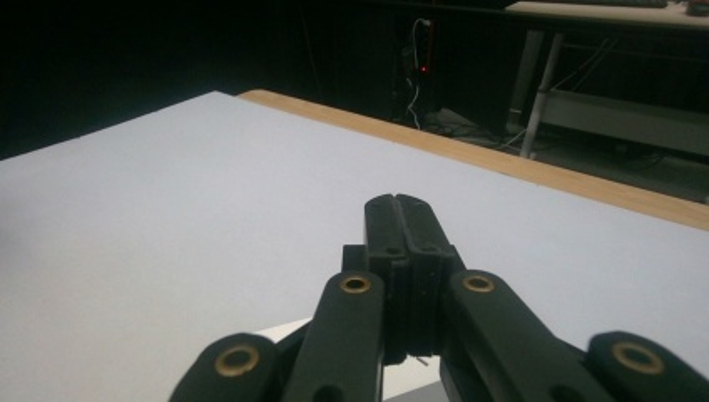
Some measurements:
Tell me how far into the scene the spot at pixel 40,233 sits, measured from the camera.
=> 0.358 m
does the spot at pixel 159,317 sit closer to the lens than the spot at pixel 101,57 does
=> yes
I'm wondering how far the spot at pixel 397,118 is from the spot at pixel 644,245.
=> 1.776 m
